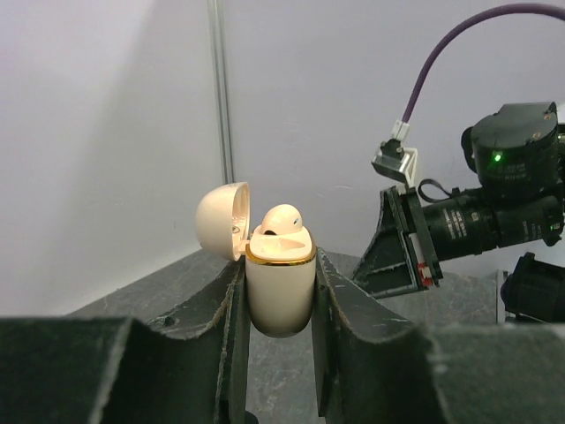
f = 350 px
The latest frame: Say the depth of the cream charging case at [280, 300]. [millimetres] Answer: 108 mm
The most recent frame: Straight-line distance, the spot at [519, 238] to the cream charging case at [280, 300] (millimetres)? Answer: 278 mm
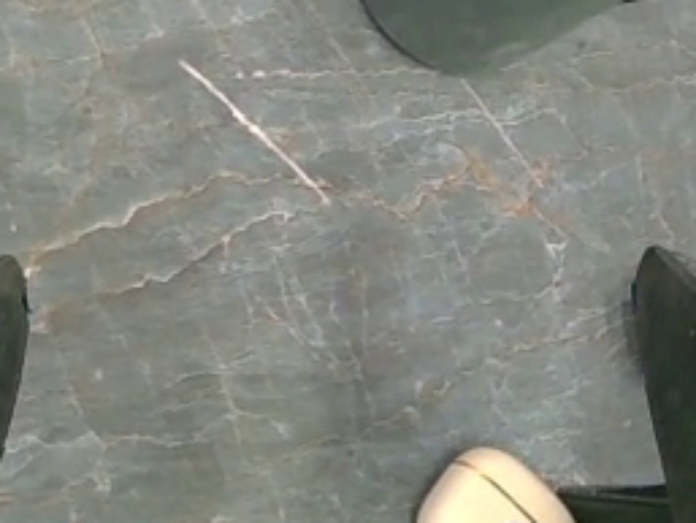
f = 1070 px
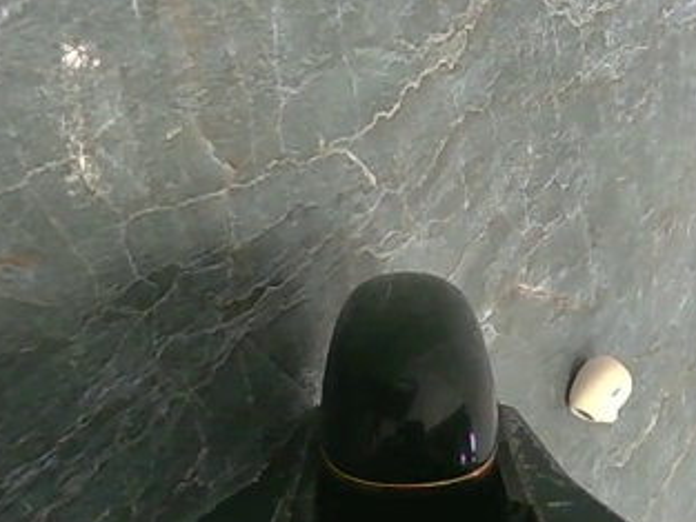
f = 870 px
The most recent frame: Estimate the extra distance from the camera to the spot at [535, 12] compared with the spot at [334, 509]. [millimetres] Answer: 75 mm
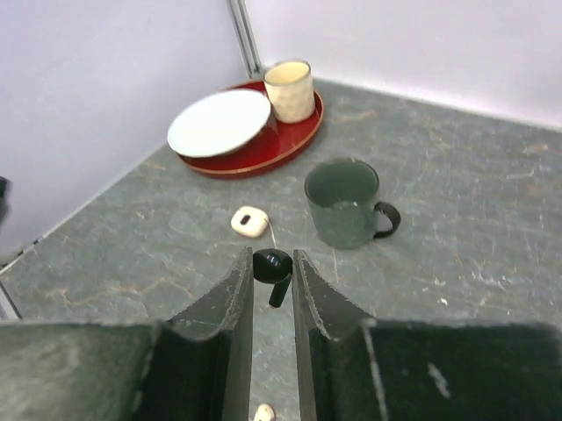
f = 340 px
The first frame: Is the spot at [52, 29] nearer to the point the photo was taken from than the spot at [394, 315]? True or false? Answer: false
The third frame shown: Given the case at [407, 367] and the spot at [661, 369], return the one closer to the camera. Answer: the case at [407, 367]
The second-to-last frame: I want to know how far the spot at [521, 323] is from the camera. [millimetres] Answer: 206 mm
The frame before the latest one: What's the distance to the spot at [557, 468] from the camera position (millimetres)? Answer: 114 mm
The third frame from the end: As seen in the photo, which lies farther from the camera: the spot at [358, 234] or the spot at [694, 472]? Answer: the spot at [358, 234]
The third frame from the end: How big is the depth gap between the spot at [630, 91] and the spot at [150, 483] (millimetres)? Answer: 107 mm
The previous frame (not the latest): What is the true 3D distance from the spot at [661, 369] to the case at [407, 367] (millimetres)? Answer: 209 mm
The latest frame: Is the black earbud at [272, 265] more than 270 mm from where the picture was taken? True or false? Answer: false
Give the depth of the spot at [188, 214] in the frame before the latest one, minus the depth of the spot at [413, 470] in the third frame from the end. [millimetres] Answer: -234 mm
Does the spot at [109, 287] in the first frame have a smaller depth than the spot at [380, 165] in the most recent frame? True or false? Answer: false
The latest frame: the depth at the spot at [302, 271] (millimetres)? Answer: 115 mm
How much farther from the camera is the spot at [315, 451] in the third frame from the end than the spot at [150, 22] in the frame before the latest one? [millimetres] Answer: 231 mm
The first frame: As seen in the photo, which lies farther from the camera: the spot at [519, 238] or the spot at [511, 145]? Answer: the spot at [519, 238]
